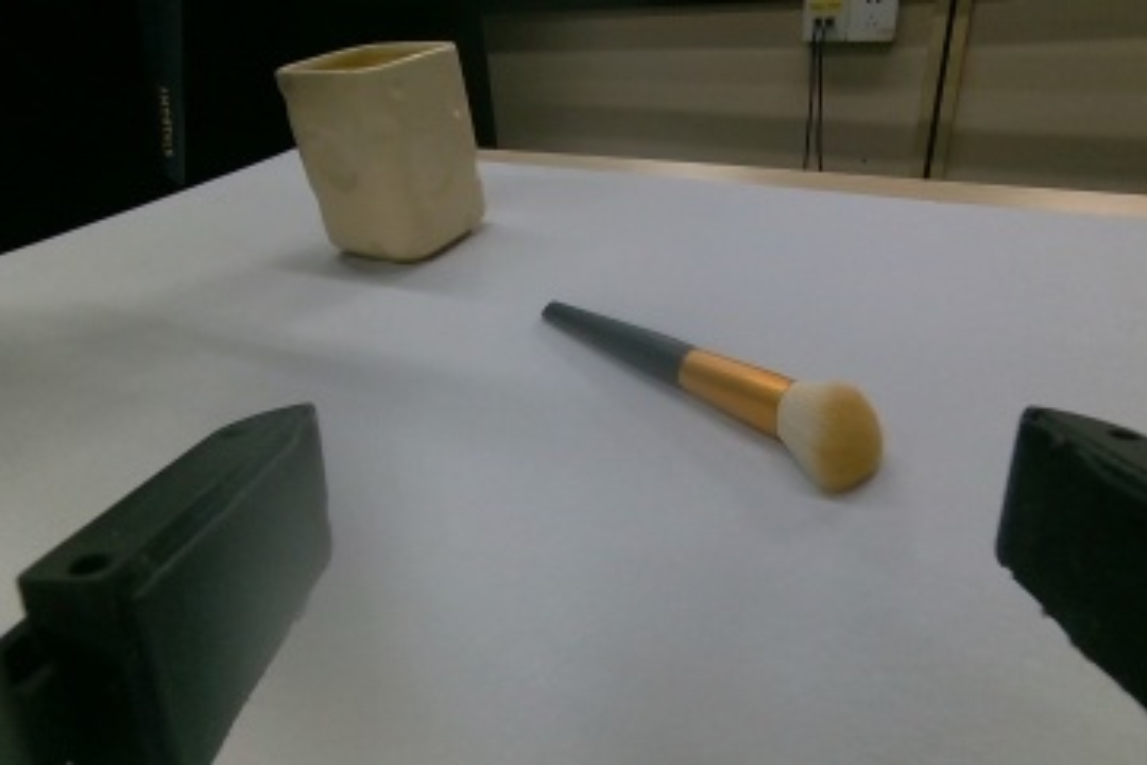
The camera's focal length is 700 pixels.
Turn this picture upside down. Is the cup then on the right or left of the dark tapered handle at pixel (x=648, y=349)?
Answer:
right
If image x increased to the left instead, would the x of the cup minus the x of the dark tapered handle be negative or positive?
Answer:
positive
